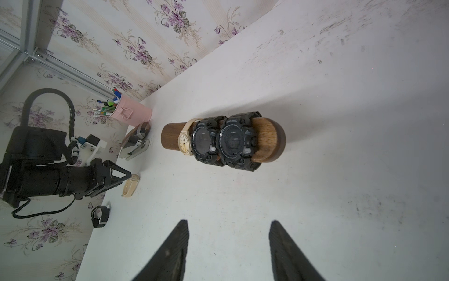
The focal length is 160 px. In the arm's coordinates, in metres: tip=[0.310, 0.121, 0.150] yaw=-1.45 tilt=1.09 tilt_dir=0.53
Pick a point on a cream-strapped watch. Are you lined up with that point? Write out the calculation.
Cream-strapped watch: pixel (184, 142)
Spot straight below the gripper: (297, 229)
Error right in the picture ≈ -0.129 m
Error up in the picture ≈ 0.115 m
Picture right, in the arm's axes = (cos(yaw), sin(yaw)) = (cos(-1.45), sin(-1.45)) = (0.121, -0.993)
Picture up, in the arm's axes = (-sin(yaw), cos(yaw)) = (0.993, 0.121)
Move = error right × picture right + error up × picture up = -0.129 × (0.121, -0.993) + 0.115 × (0.993, 0.121) = (0.099, 0.142) m
New position = tip + move = (0.310, 0.121) + (0.099, 0.142) = (0.409, 0.263) m
Distance to move = √(0.099² + 0.142²) = 0.173 m
Lined up (within 0.02 m)? 0.173 ≥ 0.02, so no
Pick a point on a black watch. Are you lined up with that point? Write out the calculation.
Black watch: pixel (237, 137)
Spot straight below the gripper: (297, 229)
Error right in the picture ≈ -0.022 m
Error up in the picture ≈ 0.088 m
Picture right, in the arm's axes = (cos(yaw), sin(yaw)) = (cos(-1.45), sin(-1.45)) = (0.121, -0.993)
Picture up, in the arm's axes = (-sin(yaw), cos(yaw)) = (0.993, 0.121)
Move = error right × picture right + error up × picture up = -0.022 × (0.121, -0.993) + 0.088 × (0.993, 0.121) = (0.085, 0.032) m
New position = tip + move = (0.310, 0.121) + (0.085, 0.032) = (0.395, 0.153) m
Distance to move = √(0.085² + 0.032²) = 0.091 m
Lined up (within 0.02 m)? 0.091 ≥ 0.02, so no
